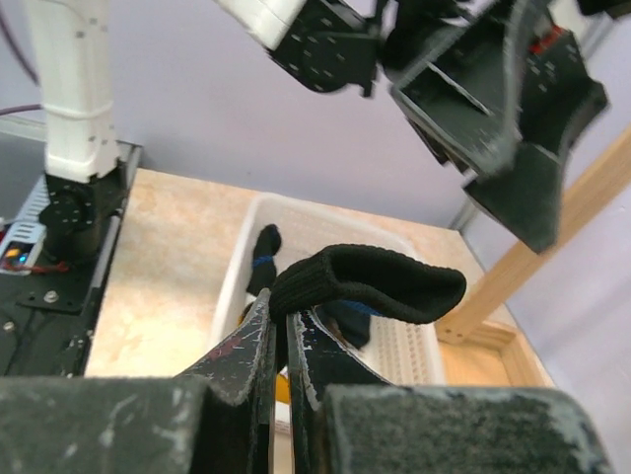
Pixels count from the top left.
Operator: From where this photo was taken, how far away is the surface at x=552, y=324?
[A] 0.770 m
[B] 1.205 m
Robot: A
Operator: How far does the surface at x=123, y=366 lie from the point of view of this shot?
[A] 0.282 m
[B] 0.171 m
[C] 0.466 m
Robot: C
Operator: What is the depth value of the surface at x=492, y=133?
[A] 0.432 m
[B] 0.197 m
Robot: B
Operator: Quick one: the surface at x=539, y=251 or the surface at x=617, y=273, which is farther out from the camera?
[A] the surface at x=539, y=251
[B] the surface at x=617, y=273
Robot: B
Operator: What is the depth value of the surface at x=190, y=44?
[A] 0.690 m
[B] 2.512 m
[C] 4.793 m
[D] 1.316 m
Robot: A
Operator: How far back from the lens is the surface at x=262, y=166?
[A] 0.520 m
[B] 0.860 m
[C] 1.422 m
Robot: B
Operator: If you measured straight from the surface at x=552, y=324 to the surface at x=123, y=366 with a ruler, what would you get?
[A] 0.440 m
[B] 0.704 m
Robot: B
